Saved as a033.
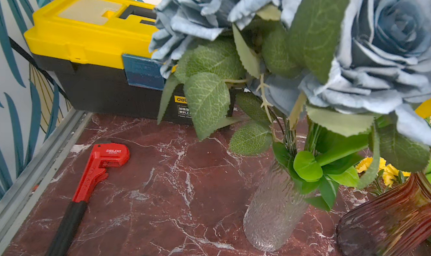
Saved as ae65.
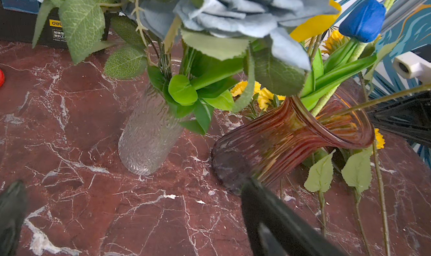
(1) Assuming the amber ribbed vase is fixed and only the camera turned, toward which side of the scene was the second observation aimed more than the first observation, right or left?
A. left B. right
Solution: B.
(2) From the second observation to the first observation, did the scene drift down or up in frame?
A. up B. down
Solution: B.
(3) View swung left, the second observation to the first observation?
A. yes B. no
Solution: A.
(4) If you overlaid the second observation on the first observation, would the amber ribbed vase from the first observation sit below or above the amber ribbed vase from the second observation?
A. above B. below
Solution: B.
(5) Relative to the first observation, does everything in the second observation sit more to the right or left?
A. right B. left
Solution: B.
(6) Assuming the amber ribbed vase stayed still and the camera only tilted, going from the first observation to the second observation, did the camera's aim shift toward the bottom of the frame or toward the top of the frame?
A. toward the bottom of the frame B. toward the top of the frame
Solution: A.
